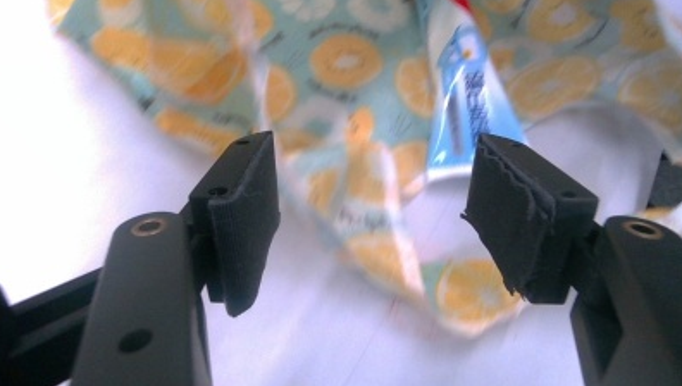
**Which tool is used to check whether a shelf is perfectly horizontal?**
A spirit level

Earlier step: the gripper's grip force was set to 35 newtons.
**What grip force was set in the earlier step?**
35 newtons

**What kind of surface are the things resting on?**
They are resting on a plain white or pale surface.

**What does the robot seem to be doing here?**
It seems to be handling a fruit-print cloth or bag and a blue and white tube.

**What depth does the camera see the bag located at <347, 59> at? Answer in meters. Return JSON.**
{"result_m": 0.248}

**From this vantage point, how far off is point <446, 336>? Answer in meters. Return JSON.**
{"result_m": 0.189}

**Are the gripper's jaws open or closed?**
They are open.

